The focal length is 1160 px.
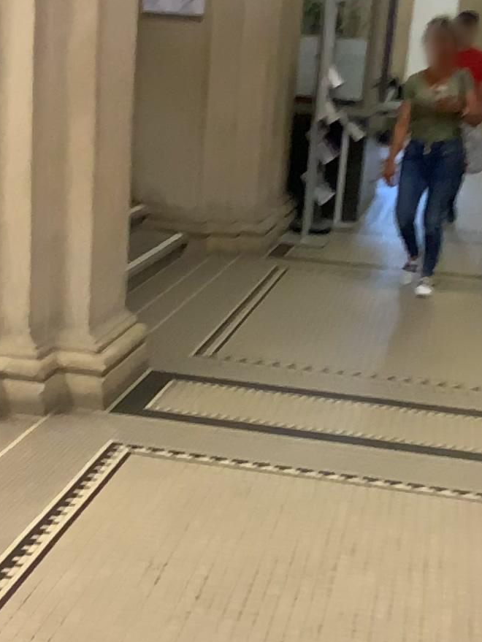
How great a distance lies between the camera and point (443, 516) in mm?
3863

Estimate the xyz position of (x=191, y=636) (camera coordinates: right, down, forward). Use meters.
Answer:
(-0.13, 0.80, 2.92)

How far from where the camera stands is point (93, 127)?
15.2 ft

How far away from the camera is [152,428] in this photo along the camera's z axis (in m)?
4.52

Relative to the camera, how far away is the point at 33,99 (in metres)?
4.43

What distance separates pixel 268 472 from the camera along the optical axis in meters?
4.15

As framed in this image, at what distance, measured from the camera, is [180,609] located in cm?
306

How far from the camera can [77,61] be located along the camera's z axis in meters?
4.54

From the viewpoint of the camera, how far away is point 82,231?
15.3 feet

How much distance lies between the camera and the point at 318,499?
3.93 m
